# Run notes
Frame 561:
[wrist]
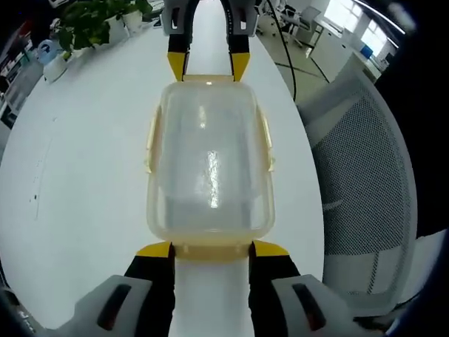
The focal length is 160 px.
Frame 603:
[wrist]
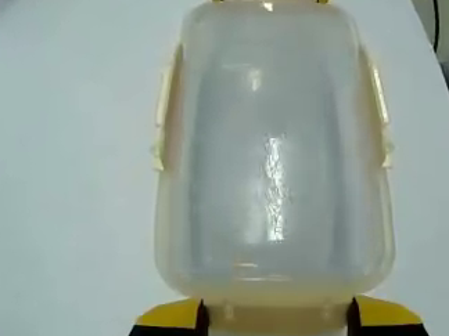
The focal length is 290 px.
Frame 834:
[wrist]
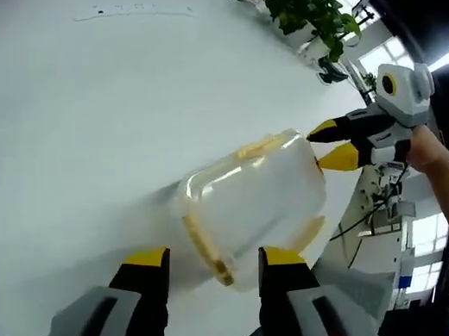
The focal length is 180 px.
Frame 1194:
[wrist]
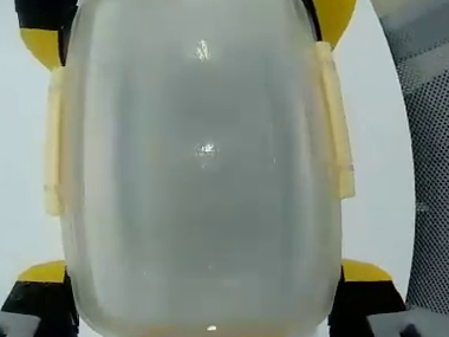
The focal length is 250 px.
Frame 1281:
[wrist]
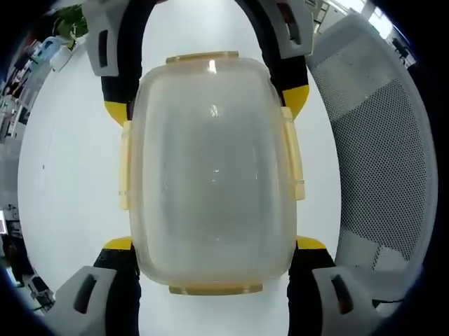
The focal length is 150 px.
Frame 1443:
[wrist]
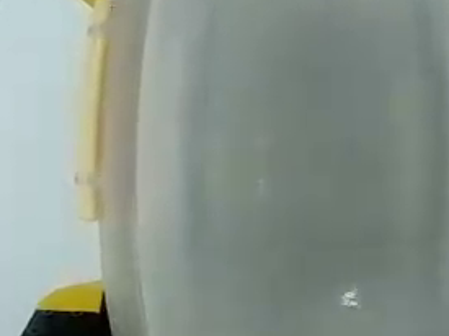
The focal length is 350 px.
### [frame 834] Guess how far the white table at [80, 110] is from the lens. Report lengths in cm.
About 15 cm

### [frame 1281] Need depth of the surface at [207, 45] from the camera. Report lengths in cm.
About 19 cm

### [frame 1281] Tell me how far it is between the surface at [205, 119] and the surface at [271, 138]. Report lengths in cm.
About 5 cm

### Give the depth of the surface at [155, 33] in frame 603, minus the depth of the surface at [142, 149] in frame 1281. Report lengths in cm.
17 cm

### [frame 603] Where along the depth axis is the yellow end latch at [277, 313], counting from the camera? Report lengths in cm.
About 11 cm

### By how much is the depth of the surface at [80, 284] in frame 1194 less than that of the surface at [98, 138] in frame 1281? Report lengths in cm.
9 cm

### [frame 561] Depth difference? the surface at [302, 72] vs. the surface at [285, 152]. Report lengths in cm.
About 153 cm

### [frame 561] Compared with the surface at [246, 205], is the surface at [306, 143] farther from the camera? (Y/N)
Y

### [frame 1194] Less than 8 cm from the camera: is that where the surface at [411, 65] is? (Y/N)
N

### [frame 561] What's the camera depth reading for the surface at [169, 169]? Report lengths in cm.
About 17 cm

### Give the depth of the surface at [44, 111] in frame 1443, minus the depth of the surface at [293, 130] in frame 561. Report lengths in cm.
-7 cm

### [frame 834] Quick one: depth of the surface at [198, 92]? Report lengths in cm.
About 24 cm

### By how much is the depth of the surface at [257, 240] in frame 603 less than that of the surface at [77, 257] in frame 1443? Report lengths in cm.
3 cm

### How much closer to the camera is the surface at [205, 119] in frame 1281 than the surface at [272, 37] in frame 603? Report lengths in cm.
9 cm

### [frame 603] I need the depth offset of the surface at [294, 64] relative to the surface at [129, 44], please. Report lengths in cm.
About -8 cm

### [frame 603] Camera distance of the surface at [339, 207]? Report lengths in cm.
About 16 cm

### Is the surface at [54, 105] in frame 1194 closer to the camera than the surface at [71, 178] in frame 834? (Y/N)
Y

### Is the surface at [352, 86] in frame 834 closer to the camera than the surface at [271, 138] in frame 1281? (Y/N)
N

